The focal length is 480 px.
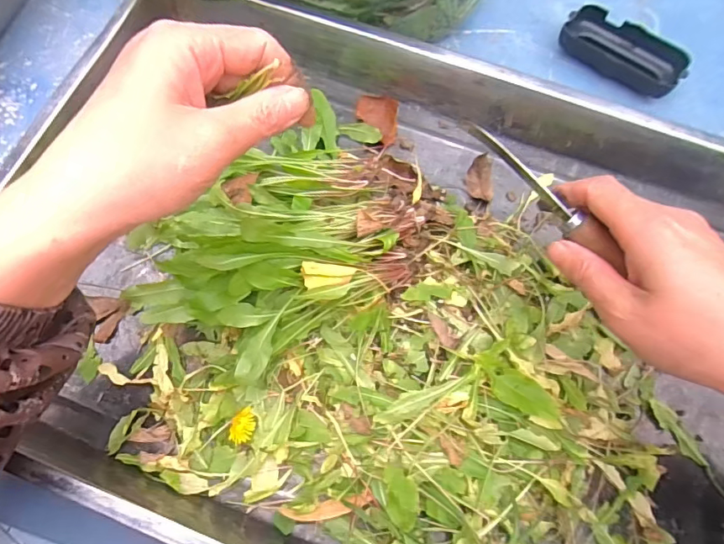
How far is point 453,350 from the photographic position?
0.324 m

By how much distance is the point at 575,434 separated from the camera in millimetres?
320

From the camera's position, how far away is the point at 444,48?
1.536 feet

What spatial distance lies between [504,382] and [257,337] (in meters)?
0.167

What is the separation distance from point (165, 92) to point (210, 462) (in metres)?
0.227

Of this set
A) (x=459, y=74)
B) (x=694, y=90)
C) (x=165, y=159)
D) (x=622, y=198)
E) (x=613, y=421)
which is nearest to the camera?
(x=165, y=159)

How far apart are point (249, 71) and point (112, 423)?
24.2 centimetres

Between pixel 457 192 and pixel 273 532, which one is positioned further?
pixel 457 192

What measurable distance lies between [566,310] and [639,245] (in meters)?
0.119

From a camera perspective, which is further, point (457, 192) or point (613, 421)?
point (457, 192)

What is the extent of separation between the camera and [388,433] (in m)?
0.309

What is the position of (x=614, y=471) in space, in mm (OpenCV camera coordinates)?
(163, 129, 313)

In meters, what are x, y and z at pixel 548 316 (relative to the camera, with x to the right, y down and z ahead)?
(0.135, 0.033, 0.354)

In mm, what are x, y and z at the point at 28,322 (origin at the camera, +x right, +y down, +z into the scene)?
(-143, 22, 198)

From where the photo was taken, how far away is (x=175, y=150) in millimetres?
185

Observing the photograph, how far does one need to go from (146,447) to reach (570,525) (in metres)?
0.276

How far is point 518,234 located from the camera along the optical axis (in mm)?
382

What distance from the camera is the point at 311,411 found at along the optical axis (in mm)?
316

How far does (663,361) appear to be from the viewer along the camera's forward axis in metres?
0.230

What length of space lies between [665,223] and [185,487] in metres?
0.306

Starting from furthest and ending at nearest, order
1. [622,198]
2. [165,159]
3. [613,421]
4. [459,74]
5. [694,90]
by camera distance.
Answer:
[694,90] > [459,74] > [613,421] > [622,198] > [165,159]

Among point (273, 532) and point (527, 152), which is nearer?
point (273, 532)

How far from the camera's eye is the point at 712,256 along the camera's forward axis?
22.9cm
